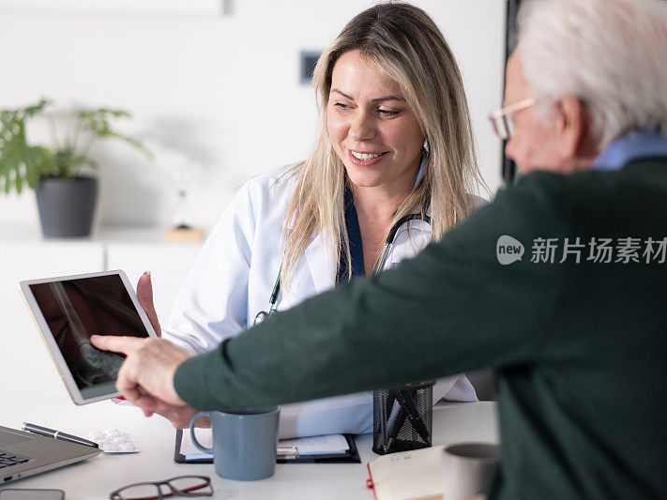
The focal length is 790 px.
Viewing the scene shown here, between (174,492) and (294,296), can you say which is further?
(294,296)

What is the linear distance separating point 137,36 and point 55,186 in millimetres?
769

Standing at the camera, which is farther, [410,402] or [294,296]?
[294,296]

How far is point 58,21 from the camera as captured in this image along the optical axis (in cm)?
341

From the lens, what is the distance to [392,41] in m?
1.86

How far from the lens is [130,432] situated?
5.05 ft

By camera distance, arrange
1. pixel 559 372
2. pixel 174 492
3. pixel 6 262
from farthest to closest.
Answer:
pixel 6 262, pixel 174 492, pixel 559 372

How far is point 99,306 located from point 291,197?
702mm

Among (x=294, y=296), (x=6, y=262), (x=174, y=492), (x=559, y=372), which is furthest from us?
(x=6, y=262)

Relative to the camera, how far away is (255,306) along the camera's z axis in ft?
6.31

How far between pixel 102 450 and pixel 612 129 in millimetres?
1030

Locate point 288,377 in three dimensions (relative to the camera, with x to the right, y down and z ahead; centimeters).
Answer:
(-5, 15, 90)

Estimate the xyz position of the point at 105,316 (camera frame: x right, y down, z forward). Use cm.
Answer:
(-41, 12, 141)

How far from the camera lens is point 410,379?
875mm

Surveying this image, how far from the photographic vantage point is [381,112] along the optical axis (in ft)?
6.17

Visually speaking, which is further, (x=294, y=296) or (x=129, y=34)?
(x=129, y=34)

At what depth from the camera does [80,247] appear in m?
3.08

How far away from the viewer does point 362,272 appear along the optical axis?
1898 millimetres

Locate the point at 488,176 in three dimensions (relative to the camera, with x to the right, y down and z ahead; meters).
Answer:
(0.67, -0.32, 3.44)

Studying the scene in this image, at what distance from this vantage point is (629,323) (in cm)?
81

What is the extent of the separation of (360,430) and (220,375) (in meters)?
0.65

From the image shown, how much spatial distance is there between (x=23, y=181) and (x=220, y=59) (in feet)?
3.18

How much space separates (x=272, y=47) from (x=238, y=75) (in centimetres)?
19
